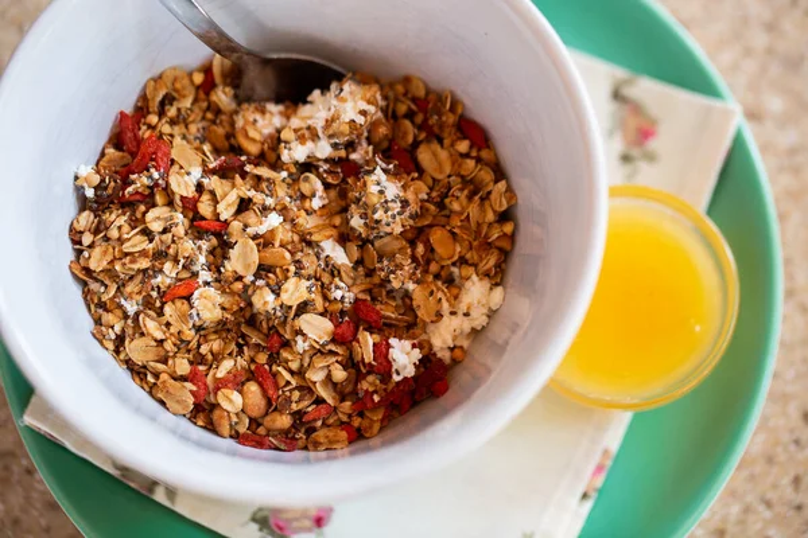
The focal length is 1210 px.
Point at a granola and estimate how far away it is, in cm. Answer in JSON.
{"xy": [292, 250], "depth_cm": 29.8}
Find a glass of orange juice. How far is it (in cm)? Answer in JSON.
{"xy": [653, 304], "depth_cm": 34.7}
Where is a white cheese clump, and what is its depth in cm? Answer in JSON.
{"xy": [327, 114], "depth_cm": 30.5}
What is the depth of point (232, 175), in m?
0.30
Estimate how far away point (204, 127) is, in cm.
31.3
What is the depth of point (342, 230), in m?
0.30
